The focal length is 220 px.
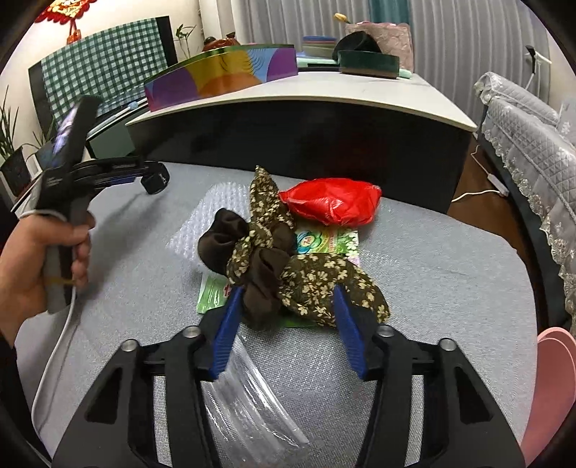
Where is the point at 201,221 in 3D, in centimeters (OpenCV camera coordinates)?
(-6.4, -1.1, 15.6)

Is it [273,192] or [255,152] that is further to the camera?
[255,152]

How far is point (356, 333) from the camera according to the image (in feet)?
0.257

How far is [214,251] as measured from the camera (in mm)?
124

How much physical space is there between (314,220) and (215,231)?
0.088m

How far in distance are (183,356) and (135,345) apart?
0.023 m

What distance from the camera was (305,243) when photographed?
0.561 ft

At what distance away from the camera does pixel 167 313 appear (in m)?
0.150

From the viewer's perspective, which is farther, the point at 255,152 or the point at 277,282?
the point at 255,152

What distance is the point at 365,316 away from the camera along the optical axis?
0.088 metres

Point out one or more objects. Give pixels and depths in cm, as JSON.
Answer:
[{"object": "crumpled red plastic bag", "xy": [331, 205], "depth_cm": 16.1}, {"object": "green printed packet", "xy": [325, 242], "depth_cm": 16.3}, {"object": "knotted brown floral cloth", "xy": [288, 277], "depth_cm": 12.4}]

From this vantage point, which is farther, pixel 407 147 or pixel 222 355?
pixel 407 147

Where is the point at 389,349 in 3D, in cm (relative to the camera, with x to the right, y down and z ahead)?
(3.6, 4.0, 6.5)

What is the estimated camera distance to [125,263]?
19.4 centimetres

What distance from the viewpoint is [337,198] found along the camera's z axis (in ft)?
0.547

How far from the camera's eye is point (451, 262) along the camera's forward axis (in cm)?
15.1

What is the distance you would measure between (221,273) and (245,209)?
0.207 feet

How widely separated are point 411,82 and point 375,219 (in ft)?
1.259
